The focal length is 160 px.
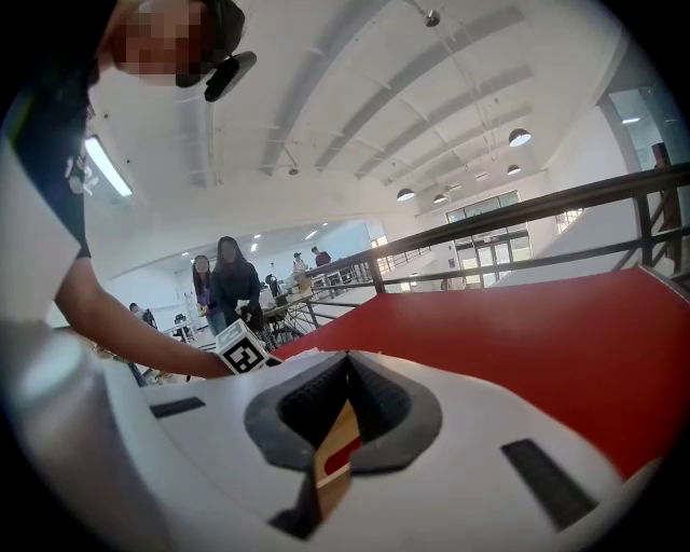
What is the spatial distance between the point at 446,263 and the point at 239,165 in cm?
823.1

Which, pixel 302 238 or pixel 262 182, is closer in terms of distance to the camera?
pixel 262 182

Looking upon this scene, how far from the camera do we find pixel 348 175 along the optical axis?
507.9 cm

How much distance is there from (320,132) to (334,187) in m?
1.88

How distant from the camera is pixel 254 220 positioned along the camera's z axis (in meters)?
3.46

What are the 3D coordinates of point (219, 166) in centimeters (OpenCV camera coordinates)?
(-240.9, -198.0, 227.9)

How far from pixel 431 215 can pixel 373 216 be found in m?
2.89

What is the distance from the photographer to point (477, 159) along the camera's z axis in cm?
422.8

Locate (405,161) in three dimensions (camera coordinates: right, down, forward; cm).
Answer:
(203.6, -383.8, 485.1)

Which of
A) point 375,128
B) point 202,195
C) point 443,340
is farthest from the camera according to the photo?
point 375,128

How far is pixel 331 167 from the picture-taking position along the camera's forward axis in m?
4.30

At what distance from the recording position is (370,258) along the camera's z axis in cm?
109.2

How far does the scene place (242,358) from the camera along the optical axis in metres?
0.23

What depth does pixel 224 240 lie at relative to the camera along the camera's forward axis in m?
1.32

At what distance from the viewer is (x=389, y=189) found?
245.23 inches

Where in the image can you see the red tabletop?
(519, 334)

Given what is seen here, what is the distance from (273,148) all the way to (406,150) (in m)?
3.85

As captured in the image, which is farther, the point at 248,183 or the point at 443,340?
the point at 248,183
